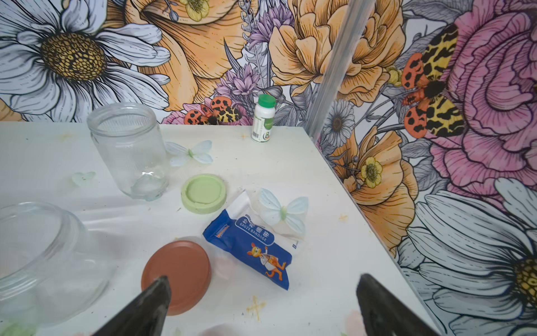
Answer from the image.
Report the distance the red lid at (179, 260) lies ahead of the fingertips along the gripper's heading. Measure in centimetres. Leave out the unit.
11.4

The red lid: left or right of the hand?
left

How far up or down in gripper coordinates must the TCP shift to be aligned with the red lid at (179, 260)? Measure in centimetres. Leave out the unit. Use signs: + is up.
-11.9

